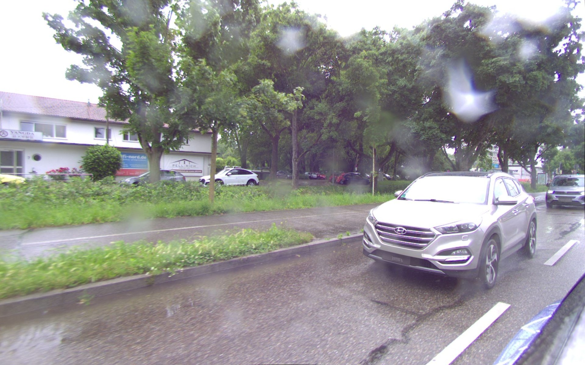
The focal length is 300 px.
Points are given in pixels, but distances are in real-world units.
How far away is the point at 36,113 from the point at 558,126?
1907 inches

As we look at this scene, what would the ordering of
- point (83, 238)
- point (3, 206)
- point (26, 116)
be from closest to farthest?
point (83, 238), point (3, 206), point (26, 116)

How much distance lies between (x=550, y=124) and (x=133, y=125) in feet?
99.1

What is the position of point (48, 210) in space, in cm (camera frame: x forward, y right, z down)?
(844, -669, 85)

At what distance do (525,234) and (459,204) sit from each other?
187 cm

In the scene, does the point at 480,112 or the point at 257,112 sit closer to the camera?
the point at 257,112

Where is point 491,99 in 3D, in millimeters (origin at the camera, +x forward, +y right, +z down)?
(18125, 12148, -4563)

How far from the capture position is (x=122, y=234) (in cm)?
645

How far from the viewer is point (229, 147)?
5299 cm

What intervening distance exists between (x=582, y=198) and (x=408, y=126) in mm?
9552

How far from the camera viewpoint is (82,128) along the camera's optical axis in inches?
1269

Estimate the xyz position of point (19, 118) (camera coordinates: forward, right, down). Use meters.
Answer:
(29.14, -25.92, -5.62)

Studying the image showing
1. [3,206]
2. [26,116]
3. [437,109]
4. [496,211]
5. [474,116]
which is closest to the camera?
[496,211]

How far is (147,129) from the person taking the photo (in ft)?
54.7

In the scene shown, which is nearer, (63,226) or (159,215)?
(63,226)

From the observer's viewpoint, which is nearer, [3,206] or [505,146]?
[3,206]

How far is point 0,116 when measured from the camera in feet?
85.5

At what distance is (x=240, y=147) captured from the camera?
176 feet

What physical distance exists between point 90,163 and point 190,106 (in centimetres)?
1942

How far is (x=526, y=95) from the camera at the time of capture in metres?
17.8

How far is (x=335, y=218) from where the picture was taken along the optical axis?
9210 millimetres

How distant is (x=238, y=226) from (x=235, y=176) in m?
14.9

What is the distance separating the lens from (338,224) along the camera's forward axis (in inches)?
330
